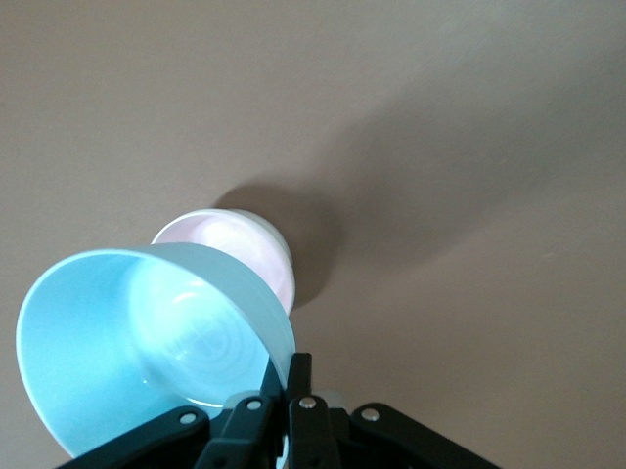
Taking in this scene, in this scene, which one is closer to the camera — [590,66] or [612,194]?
[590,66]

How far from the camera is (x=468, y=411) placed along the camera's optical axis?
13.55 inches

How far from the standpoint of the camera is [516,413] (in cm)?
33.6

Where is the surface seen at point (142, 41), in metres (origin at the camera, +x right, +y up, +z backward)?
(-0.133, 0.149, -0.287)

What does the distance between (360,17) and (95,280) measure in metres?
0.237

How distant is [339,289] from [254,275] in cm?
17.7

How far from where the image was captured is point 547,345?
1.030ft

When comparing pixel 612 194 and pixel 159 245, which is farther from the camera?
pixel 612 194

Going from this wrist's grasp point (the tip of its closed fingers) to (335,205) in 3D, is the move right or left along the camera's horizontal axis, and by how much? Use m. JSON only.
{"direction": "right", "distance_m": 0.027}

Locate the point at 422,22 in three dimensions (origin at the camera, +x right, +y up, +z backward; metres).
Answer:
(0.073, 0.147, -0.259)

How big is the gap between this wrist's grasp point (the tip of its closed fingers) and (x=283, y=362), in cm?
2.3

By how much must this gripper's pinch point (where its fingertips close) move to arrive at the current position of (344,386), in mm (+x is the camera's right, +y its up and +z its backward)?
(39, -83, -194)

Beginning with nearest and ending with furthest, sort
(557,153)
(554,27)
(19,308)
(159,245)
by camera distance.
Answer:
(159,245)
(554,27)
(557,153)
(19,308)

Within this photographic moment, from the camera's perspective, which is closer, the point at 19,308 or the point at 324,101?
the point at 324,101

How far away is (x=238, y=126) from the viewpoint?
298 millimetres

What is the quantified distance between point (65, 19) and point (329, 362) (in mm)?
357

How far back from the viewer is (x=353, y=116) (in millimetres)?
284

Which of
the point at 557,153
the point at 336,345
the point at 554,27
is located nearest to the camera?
the point at 554,27

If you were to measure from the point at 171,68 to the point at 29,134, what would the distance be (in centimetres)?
14.6

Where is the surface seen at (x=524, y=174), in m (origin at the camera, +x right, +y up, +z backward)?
(0.155, 0.046, -0.279)

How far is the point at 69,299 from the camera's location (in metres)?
0.151

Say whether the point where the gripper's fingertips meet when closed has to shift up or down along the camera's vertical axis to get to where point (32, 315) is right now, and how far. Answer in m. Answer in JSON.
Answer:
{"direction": "up", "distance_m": 0.030}

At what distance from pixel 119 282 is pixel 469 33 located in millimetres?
265

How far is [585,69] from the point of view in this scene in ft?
0.831

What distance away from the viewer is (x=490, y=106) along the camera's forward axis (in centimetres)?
26.8

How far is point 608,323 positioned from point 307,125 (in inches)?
11.29

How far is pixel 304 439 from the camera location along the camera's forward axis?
0.094 m
